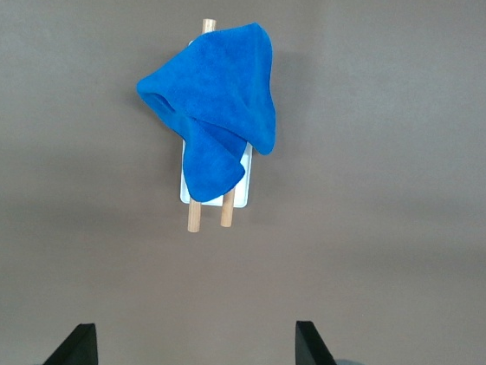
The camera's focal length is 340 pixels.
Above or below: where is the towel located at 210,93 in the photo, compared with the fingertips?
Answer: above
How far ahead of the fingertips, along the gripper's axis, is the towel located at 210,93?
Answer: 20.7 cm
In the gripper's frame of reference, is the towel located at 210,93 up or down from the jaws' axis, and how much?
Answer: up by 16.0 cm
